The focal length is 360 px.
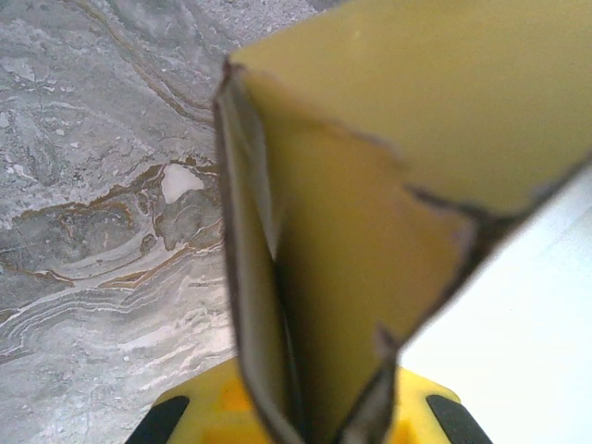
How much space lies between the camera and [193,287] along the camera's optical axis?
0.635ft

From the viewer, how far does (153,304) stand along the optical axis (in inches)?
7.12

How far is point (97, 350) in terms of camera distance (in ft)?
0.547

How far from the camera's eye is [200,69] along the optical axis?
0.183 metres

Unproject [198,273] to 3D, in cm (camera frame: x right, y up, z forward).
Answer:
(-5.5, -2.7, 19.4)

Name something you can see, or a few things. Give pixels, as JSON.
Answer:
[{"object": "doubled wall", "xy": [370, 213]}]

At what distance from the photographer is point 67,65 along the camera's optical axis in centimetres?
14.8

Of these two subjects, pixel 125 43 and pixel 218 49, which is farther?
pixel 218 49

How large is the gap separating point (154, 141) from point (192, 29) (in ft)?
0.195

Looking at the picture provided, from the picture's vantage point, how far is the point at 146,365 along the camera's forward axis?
182 mm

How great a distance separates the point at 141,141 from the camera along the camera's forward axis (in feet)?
0.555

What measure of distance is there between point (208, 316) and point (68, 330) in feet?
0.219

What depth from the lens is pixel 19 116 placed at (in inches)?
5.52

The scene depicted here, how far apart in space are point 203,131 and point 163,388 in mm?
136

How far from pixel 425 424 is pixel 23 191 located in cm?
16.3

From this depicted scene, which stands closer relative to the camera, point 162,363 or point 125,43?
point 125,43

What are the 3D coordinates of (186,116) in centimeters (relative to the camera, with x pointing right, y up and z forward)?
(-5.7, 5.3, 18.1)

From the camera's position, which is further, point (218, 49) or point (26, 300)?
point (218, 49)
